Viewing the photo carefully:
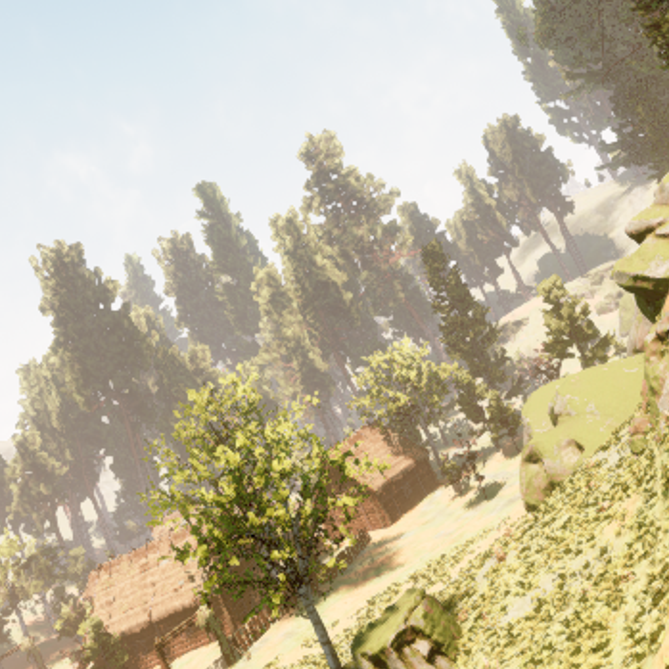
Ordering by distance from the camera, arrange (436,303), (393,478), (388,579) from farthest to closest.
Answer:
(436,303) > (393,478) > (388,579)

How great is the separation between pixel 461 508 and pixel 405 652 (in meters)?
29.5

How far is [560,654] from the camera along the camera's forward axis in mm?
16347

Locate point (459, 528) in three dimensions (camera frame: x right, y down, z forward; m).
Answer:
(8.95, 13.14, 44.32)

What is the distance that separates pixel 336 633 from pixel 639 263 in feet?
82.0

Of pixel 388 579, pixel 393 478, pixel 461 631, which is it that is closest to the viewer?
pixel 461 631

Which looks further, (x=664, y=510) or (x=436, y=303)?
(x=436, y=303)

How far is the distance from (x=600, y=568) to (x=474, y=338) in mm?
57830

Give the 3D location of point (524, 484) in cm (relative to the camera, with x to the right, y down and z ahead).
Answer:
(977, 734, 3159)

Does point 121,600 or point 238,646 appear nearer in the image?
point 238,646

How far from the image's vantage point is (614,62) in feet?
226

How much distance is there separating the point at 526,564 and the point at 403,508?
3630cm

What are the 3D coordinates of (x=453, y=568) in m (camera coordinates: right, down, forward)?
(6.48, 12.04, 33.81)

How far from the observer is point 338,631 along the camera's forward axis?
114 feet

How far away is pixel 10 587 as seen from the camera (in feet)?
249

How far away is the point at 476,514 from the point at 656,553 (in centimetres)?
2992

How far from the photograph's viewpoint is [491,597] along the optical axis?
72.6 feet

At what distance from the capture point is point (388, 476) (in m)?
57.3

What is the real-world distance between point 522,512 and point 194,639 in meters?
27.7

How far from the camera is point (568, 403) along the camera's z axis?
104 ft

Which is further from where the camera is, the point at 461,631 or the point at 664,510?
the point at 461,631

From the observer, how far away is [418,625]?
20.6 meters

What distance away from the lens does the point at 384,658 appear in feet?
67.0
